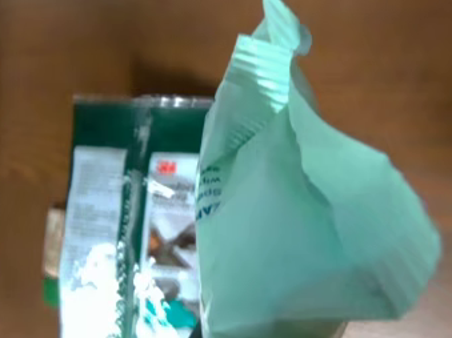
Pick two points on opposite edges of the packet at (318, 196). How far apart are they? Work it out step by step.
Physical size ~ 4.2 cm
Edges: (196, 203), (412, 192)
Size in the image = sqrt((412 - 196)**2 + (203 - 192)**2) = 216 px
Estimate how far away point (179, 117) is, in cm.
33.3
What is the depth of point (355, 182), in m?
0.078
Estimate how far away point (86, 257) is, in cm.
33.8
